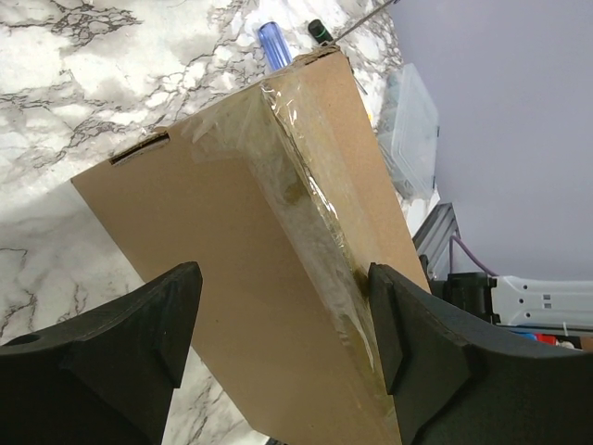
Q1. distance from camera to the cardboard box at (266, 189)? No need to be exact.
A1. About 136mm.

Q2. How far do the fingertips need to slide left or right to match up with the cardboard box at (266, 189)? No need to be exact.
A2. Left 6mm.

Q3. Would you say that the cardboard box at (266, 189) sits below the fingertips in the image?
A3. No.

